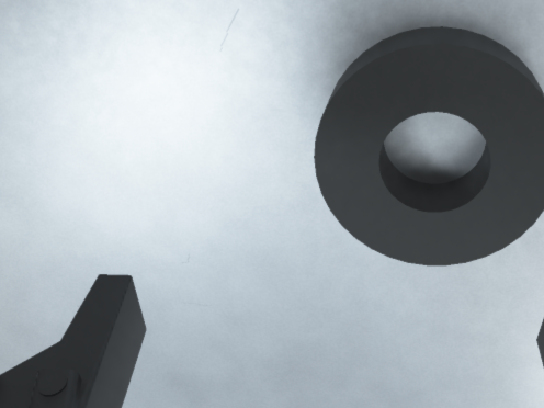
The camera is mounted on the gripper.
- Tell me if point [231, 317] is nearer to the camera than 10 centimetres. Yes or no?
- no
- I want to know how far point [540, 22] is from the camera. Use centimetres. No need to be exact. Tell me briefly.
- From where the picture was taken, point [540, 22] is about 18 centimetres away.
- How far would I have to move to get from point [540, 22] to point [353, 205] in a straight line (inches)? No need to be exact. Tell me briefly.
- Measured in 3D, the distance from point [540, 22] to point [353, 205] is 3 inches.
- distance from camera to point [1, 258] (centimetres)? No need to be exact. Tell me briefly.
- Point [1, 258] appears at a camera distance of 26 centimetres.
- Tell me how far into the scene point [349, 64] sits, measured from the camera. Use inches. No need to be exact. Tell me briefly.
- Seen from the camera, point [349, 64] lies at a depth of 8 inches.
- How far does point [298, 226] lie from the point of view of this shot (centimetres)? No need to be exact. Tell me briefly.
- Point [298, 226] appears at a camera distance of 23 centimetres.
